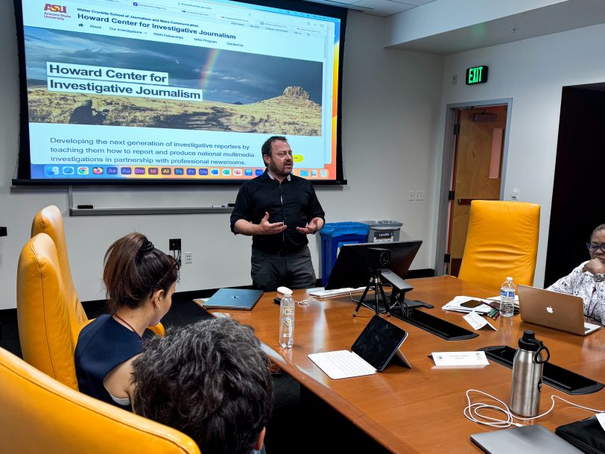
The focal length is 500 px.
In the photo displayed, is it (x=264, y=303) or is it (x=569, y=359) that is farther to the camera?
(x=264, y=303)

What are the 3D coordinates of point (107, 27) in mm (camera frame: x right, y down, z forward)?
(-1587, -1622, 4122)

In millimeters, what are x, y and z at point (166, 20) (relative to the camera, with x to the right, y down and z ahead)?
(-1162, -1767, 4313)

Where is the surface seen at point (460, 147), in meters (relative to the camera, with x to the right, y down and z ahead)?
(1.84, -0.92, 5.75)

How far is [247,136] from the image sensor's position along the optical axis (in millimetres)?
4751

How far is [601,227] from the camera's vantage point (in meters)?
2.43

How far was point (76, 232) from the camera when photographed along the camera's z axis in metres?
4.29

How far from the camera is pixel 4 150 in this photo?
3.99 metres

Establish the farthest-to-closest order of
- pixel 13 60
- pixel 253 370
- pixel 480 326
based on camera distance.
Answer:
pixel 13 60 → pixel 480 326 → pixel 253 370

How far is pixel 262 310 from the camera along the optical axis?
7.90ft

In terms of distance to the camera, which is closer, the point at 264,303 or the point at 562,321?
the point at 562,321

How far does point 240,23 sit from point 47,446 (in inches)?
176

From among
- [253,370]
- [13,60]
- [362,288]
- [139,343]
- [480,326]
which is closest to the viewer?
[253,370]

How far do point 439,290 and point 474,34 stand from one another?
9.85 feet

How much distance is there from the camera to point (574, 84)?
4385 millimetres

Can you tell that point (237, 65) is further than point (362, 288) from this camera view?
Yes

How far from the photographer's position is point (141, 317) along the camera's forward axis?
1622 millimetres

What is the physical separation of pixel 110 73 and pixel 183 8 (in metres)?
0.85

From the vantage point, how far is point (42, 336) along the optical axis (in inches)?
59.6

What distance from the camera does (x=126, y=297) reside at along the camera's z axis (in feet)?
5.22

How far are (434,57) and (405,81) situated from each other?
507 millimetres

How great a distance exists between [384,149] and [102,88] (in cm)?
297

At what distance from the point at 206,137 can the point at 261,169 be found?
61cm
